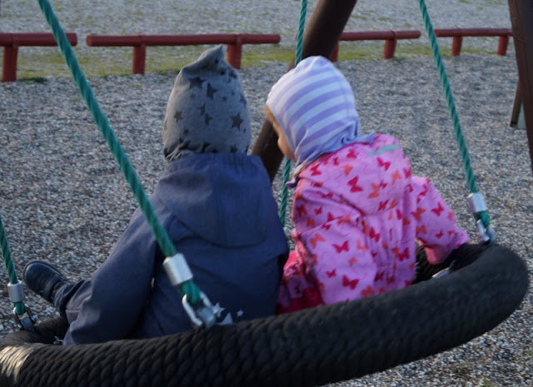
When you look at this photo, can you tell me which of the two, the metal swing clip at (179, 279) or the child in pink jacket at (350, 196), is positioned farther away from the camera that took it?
the child in pink jacket
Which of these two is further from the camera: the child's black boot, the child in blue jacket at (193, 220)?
the child's black boot
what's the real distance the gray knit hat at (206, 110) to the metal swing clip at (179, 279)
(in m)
0.45 m
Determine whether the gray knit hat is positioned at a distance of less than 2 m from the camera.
no
